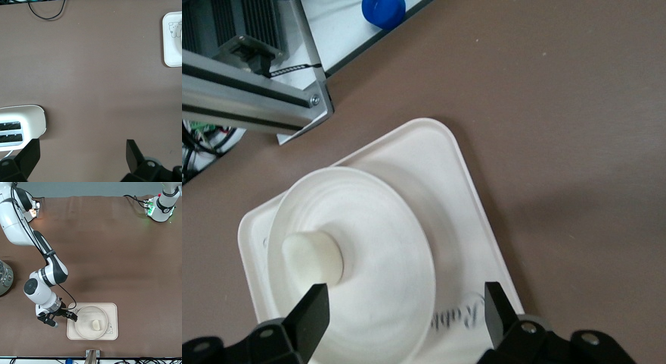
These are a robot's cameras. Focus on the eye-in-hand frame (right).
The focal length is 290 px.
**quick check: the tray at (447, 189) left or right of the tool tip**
right

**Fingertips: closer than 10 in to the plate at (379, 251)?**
yes

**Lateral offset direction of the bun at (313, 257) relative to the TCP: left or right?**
left

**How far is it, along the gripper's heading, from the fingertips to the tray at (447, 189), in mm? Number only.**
100

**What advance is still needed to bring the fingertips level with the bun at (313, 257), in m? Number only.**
0.130

